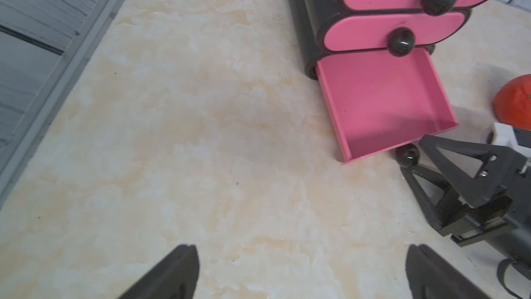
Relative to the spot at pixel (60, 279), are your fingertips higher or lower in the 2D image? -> higher
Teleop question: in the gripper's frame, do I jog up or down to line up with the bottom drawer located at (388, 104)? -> down
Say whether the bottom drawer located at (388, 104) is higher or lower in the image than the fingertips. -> higher
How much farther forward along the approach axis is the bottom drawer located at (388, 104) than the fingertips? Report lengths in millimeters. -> 232
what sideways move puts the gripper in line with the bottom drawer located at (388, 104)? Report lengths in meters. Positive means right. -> +0.133
